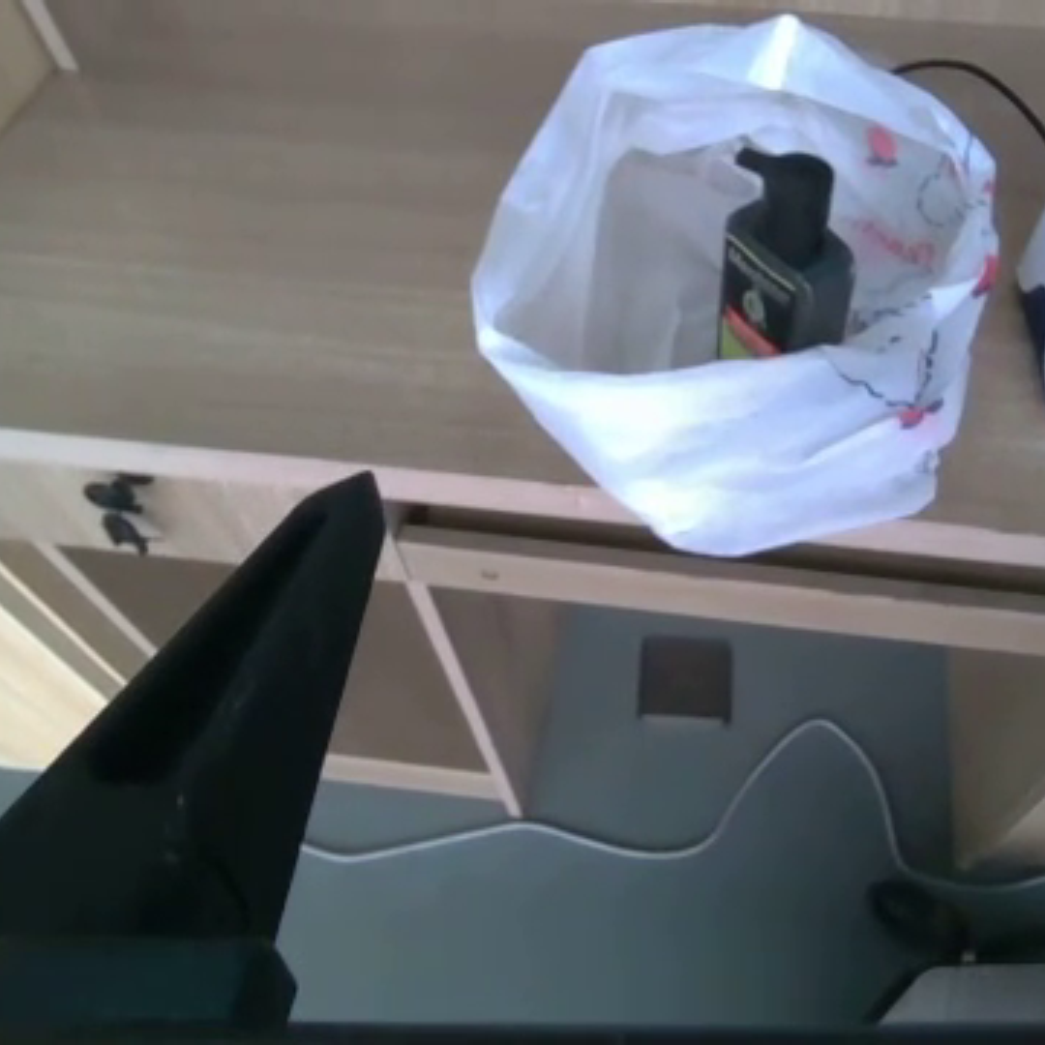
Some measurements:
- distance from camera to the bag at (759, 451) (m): 0.419
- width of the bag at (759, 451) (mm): 261
